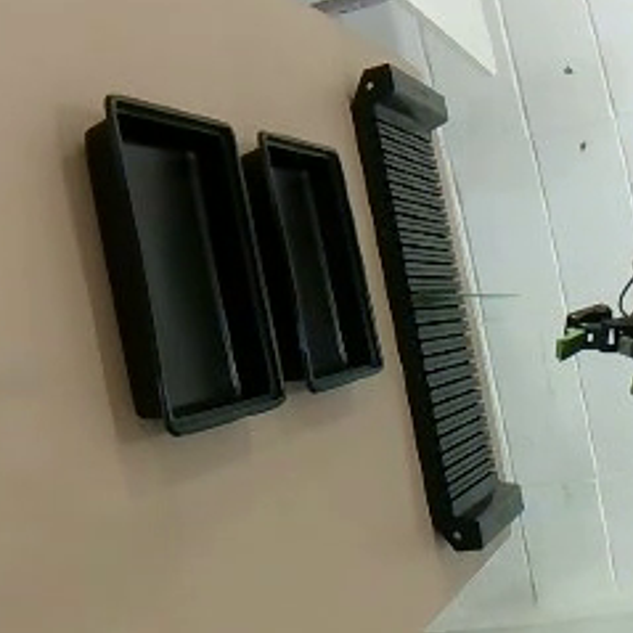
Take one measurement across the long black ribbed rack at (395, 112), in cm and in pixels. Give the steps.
True size ≈ 47.2 cm
Edge pixels: (390, 67), (484, 548)
Apparent size = √((484 − 390)² + (548 − 67)²) = 490 px
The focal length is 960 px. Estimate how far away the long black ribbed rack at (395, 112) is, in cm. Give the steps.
Depth = focal length × true size / apparent size = 960 × 47.2 / 490 = 92.5 cm
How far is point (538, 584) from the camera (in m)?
2.166
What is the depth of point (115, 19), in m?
0.534
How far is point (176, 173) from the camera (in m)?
0.581
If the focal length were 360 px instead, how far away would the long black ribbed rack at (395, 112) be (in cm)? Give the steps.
Depth = focal length × true size / apparent size = 360 × 47.2 / 490 = 34.7 cm
